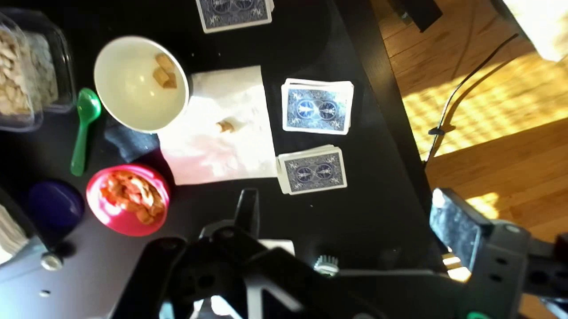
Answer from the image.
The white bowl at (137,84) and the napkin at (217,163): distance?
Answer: roughly 0.154 m
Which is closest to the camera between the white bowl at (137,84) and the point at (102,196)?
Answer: the white bowl at (137,84)
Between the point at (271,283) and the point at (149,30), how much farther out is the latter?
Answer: roughly 0.338 m
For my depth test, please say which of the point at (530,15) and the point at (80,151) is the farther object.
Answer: the point at (80,151)
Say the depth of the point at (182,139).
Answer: roughly 0.478 m
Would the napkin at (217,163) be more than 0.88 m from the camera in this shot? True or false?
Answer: false
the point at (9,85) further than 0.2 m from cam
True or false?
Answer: true
